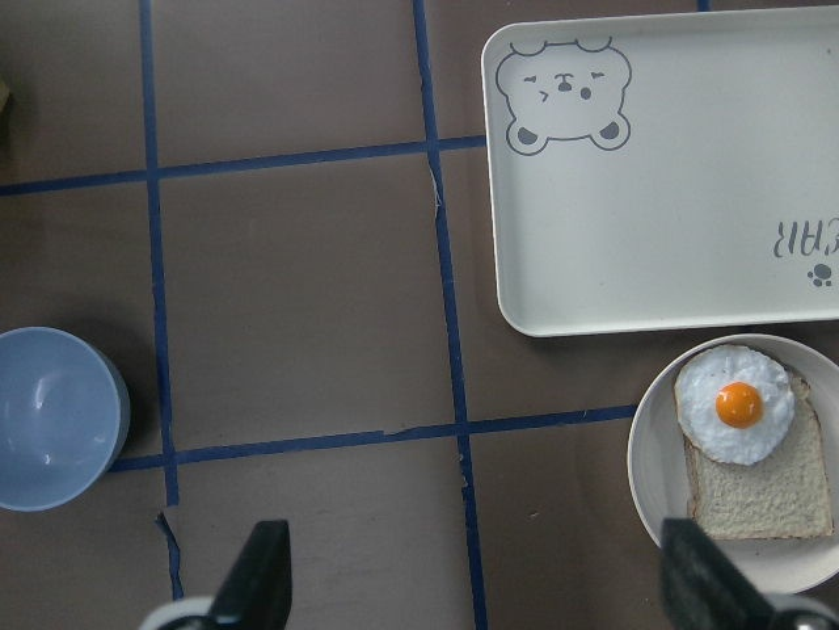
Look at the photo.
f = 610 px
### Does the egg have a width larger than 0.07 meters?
yes

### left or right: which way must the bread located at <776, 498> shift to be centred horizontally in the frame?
left

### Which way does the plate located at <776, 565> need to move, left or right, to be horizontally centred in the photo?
left

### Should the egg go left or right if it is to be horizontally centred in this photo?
left

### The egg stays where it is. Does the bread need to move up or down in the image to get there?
up

